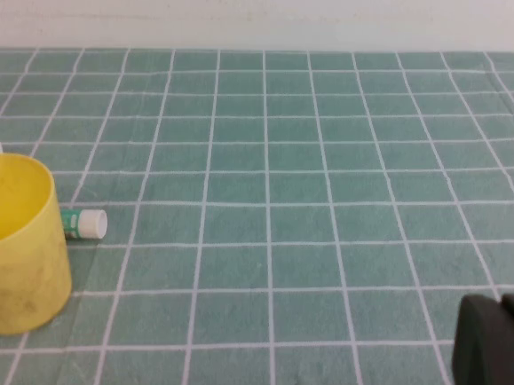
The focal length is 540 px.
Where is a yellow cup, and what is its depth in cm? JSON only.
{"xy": [34, 262], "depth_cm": 28.8}
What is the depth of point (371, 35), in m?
0.61
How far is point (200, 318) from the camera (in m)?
0.34
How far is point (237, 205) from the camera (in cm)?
41.6
